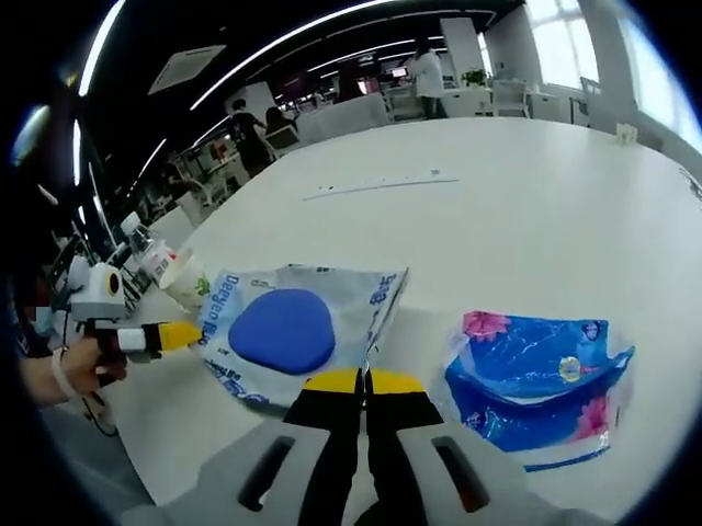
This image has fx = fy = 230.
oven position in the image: No oven visible.
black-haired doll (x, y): No black-haired doll visible.
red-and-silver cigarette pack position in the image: Red-and-silver cigarette pack not found.
